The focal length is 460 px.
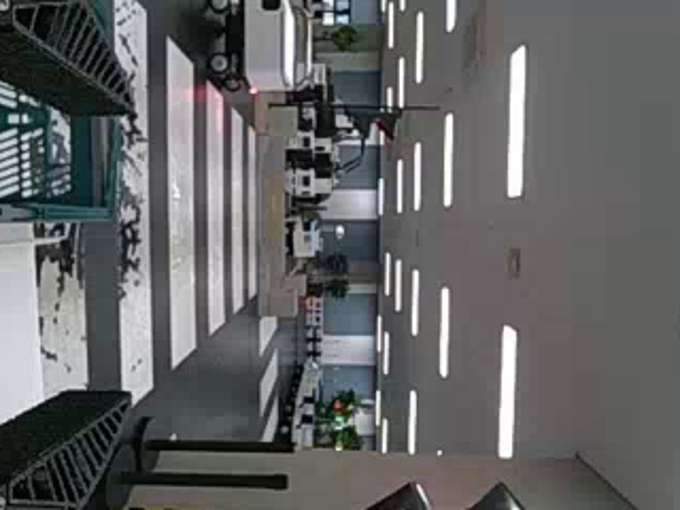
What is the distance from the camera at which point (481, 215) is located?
16.655 ft

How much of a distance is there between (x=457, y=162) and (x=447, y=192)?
0.590m

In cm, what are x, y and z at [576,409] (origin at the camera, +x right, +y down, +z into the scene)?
(151.4, 99.0, 305.5)

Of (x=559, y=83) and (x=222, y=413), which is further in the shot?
(x=222, y=413)

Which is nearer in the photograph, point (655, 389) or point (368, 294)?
point (655, 389)

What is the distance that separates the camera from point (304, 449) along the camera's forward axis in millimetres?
3009

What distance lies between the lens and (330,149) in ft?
32.722

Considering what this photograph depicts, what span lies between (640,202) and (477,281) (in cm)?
277.2

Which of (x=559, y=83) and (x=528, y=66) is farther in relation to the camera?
(x=528, y=66)

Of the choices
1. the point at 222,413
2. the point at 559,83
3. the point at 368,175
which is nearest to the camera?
the point at 559,83

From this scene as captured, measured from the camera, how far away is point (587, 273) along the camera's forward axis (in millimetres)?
2952

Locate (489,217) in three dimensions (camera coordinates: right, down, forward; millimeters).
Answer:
(1504, -379, 4769)

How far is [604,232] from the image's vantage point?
9.081ft

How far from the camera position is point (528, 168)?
12.608 ft

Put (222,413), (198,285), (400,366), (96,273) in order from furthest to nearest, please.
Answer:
1. (400,366)
2. (222,413)
3. (198,285)
4. (96,273)

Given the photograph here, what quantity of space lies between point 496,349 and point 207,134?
3351 millimetres

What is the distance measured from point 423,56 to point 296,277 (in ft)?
14.542

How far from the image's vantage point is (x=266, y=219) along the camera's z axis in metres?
6.973

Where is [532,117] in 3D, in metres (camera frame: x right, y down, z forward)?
(1.524, -1.096, 3.762)

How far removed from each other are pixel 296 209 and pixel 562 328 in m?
7.151

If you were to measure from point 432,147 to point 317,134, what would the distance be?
10.253ft

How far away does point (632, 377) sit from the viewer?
251.9cm

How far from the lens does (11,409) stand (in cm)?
51.2
